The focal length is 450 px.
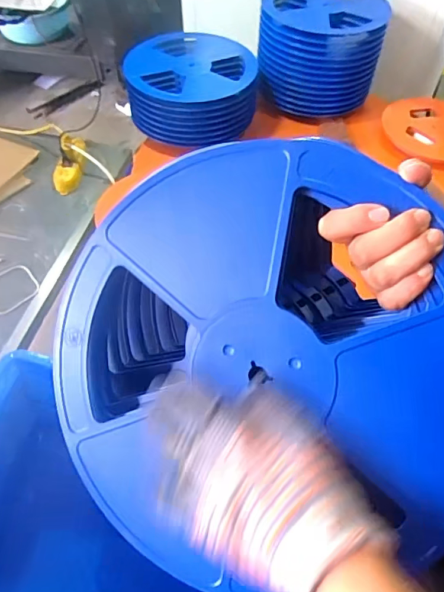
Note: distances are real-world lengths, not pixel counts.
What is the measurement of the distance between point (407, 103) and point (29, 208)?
1.025 metres

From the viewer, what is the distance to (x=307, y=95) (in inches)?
46.86

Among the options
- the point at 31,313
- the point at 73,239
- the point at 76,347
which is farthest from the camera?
the point at 73,239

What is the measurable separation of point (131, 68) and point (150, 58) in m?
0.072

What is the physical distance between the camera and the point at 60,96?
7.196 feet

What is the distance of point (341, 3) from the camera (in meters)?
1.136

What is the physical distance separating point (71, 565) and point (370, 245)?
110.3 centimetres

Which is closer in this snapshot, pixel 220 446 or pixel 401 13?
pixel 220 446

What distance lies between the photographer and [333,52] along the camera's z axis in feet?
3.583

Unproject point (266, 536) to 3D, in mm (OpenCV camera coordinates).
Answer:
(27, 144, 265)

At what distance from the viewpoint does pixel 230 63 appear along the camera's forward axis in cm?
113.5

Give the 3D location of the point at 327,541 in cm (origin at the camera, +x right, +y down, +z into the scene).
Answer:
(5.9, 13.7, 24.5)

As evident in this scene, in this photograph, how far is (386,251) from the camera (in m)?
0.287

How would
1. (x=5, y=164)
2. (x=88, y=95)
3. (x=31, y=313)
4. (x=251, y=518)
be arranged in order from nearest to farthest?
(x=251, y=518) → (x=31, y=313) → (x=5, y=164) → (x=88, y=95)

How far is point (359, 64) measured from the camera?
1.128 metres

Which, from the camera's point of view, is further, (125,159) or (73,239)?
(125,159)

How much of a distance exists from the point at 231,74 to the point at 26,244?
0.638m

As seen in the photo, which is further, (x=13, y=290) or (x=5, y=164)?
(x=5, y=164)

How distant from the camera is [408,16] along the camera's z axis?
4.237ft

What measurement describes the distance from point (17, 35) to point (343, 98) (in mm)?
1525

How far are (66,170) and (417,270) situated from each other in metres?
1.044

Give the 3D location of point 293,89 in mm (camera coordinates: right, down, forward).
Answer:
(187, -537, 1178)

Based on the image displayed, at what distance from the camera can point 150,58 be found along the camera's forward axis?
44.71 inches
